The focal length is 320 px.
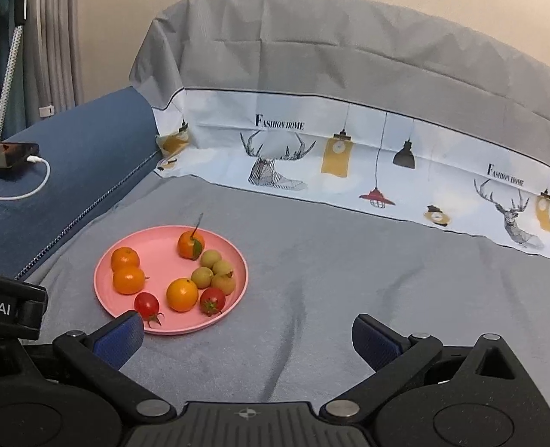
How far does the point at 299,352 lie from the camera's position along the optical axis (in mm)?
333

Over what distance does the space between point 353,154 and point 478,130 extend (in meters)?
0.341

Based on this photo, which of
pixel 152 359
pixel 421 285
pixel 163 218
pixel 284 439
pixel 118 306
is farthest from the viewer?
pixel 163 218

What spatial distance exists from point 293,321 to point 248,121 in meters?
0.518

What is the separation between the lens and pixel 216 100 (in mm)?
710

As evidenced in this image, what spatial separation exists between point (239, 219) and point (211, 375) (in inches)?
11.72

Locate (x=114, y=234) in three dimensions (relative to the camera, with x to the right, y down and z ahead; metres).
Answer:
(-0.245, 0.015, 0.449)

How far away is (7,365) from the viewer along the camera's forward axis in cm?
6.1

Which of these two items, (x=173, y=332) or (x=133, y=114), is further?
(x=133, y=114)

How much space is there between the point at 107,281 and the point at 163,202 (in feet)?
0.705

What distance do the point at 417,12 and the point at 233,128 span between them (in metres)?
0.556

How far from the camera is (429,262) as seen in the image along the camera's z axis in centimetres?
49.7

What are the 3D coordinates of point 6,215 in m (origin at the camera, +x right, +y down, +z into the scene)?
(-0.320, -0.015, 0.288)

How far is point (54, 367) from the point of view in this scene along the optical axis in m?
0.069

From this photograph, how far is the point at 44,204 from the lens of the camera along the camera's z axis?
35.4 centimetres

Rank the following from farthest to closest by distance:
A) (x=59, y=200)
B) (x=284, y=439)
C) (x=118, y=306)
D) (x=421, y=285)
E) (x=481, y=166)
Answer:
1. (x=481, y=166)
2. (x=421, y=285)
3. (x=59, y=200)
4. (x=118, y=306)
5. (x=284, y=439)

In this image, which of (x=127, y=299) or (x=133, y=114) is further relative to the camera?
(x=133, y=114)

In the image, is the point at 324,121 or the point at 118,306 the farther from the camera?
the point at 324,121

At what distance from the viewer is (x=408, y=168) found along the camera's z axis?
728mm

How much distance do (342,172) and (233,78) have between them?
0.334 meters

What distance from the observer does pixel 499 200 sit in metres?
0.687

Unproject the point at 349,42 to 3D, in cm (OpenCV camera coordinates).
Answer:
(17.4, -40.8, 63.4)

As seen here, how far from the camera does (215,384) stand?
291 millimetres
